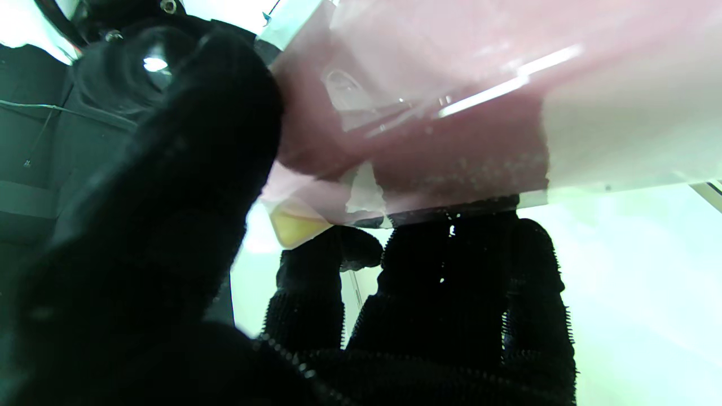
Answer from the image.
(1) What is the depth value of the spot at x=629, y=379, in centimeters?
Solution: About 42.9 centimetres.
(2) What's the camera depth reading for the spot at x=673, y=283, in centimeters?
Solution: 42.6 centimetres or so.
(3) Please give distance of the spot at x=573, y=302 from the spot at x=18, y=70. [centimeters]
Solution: That's roughly 235.6 centimetres.
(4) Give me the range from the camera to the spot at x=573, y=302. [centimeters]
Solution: I'd say 49.7 centimetres.
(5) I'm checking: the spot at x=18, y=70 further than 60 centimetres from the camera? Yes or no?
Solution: Yes.
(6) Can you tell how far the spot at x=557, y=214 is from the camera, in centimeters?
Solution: Roughly 54.8 centimetres from the viewpoint.
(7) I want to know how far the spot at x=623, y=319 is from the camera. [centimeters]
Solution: Maybe 45.2 centimetres.
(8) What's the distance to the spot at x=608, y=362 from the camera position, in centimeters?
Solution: Depth: 44.9 centimetres.
